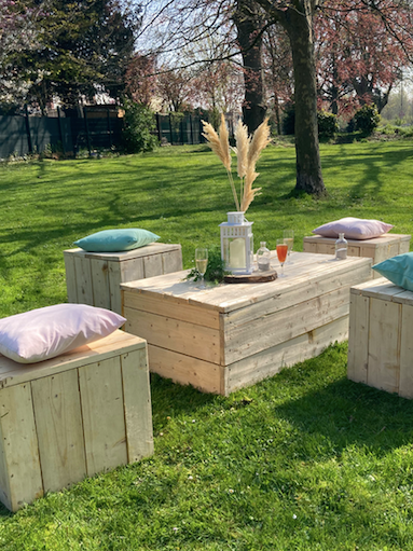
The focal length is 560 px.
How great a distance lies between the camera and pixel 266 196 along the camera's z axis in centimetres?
939

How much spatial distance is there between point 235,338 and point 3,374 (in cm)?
135

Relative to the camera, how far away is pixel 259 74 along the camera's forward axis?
1244 cm

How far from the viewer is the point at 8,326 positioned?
8.01ft

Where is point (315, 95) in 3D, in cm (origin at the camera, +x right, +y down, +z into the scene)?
(169, -279, 869)

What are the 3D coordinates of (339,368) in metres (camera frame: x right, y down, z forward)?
(0.85, 0.59, 3.57)

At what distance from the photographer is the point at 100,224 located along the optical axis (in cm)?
789

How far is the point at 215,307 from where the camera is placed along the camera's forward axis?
10.2ft

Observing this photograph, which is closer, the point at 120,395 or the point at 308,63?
the point at 120,395

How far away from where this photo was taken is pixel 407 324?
2990mm

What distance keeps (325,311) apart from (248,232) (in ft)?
2.48

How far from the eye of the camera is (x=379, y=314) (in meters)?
3.12

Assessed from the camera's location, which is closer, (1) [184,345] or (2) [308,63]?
(1) [184,345]

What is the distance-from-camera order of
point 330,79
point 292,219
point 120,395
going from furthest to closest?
1. point 330,79
2. point 292,219
3. point 120,395

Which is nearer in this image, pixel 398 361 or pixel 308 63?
pixel 398 361

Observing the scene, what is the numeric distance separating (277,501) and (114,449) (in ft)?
2.56

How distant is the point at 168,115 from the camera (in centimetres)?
2096

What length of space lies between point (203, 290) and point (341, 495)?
5.07ft

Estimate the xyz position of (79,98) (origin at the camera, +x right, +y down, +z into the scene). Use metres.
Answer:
(-4.47, -6.22, 19.99)

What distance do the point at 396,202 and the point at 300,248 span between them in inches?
122

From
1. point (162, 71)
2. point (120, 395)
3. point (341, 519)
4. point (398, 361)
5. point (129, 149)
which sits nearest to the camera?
point (341, 519)

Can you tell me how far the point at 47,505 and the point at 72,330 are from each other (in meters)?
0.72

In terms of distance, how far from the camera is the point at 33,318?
247 cm
